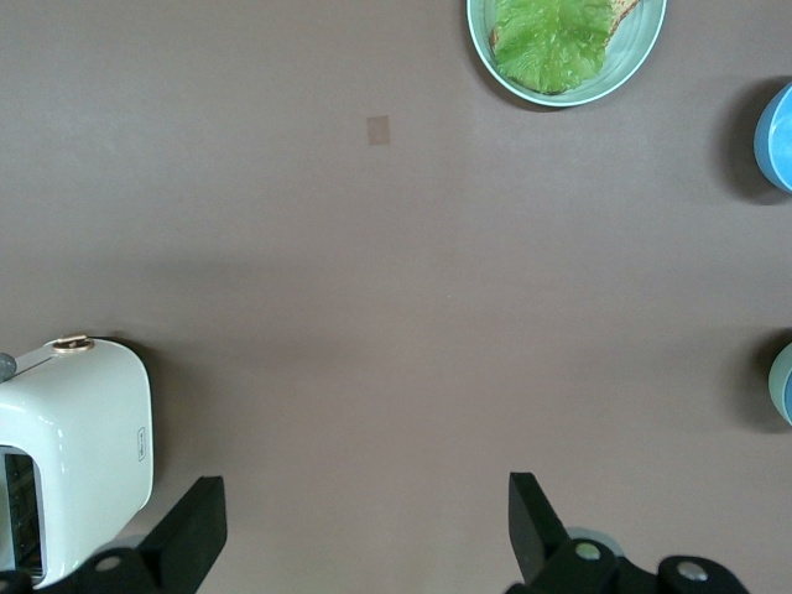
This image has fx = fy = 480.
Q1. The toaster: how far in front of the fingers, along the direction the hand points?
[A] 0.294m [B] 0.136m
A1. [A]

Q2. What's the sideways correction so the jaws line up with the toaster?
[A] right 0.305m [B] left 0.305m
A2. [B]

